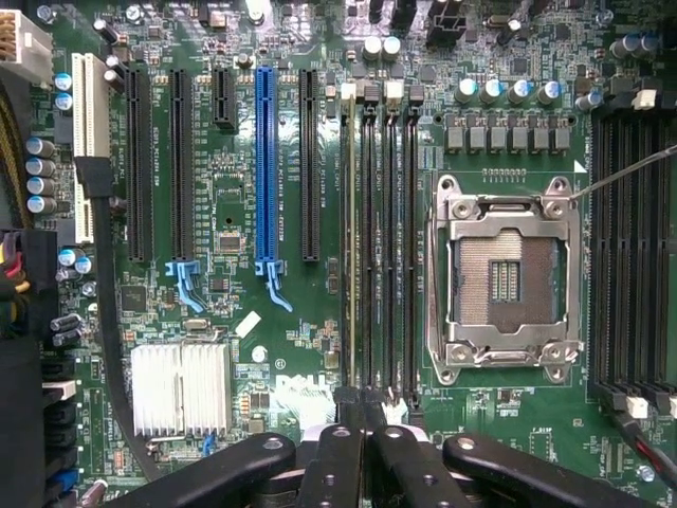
How far does the camera sit from the silver heatsink at (179, 386)? (in inches) Answer: 7.7
How far away from the viewer does the green motherboard at (243, 159) sit? (in inches) Answer: 8.0
What's the distance to the surface at (286, 55) from the camera position? (in inches) Answer: 8.0
depth of the surface at (271, 115)
(in inches) Answer: 7.7
Find the depth of the surface at (432, 312). (in inches) Answer: 8.1
What's the depth of the surface at (496, 138) in this frame? (in inches) Answer: 7.8
distance camera the surface at (527, 391)
(in inches) Answer: 8.2
How far back from the lens is the surface at (475, 256)? (in inches) Answer: 8.0
